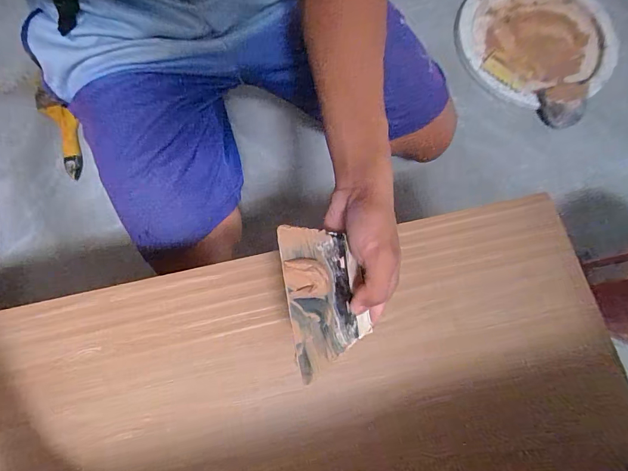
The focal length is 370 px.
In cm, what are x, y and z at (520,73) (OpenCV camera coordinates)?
(37.9, -29.8, 73.4)

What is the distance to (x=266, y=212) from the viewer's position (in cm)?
68.8

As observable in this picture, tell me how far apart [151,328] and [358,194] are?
22.9 centimetres

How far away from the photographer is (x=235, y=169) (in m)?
0.538

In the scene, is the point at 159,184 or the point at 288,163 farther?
the point at 288,163

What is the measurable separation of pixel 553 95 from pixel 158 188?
0.710m

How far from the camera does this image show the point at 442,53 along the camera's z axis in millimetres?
774

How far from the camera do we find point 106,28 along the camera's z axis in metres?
0.404

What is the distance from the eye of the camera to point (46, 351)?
0.314m

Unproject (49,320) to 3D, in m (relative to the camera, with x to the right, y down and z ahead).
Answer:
(-0.248, 0.080, 0.323)

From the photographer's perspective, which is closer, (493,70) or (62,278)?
(62,278)

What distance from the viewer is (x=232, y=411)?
1.086 feet

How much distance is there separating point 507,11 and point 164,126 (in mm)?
711

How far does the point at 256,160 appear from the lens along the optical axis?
0.685 meters

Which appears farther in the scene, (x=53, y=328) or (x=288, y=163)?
(x=288, y=163)

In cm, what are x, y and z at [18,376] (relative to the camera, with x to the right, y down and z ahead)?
(-26.5, 12.7, 30.6)

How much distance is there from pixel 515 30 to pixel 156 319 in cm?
81.7

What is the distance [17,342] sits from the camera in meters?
0.315

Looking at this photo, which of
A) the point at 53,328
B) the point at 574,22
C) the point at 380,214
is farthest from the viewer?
the point at 574,22

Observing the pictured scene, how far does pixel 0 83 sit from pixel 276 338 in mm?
745

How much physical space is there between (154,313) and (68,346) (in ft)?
0.260

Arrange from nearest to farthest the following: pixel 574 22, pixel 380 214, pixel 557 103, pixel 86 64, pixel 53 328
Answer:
pixel 380 214 < pixel 53 328 < pixel 86 64 < pixel 557 103 < pixel 574 22

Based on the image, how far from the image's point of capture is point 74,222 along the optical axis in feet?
2.042
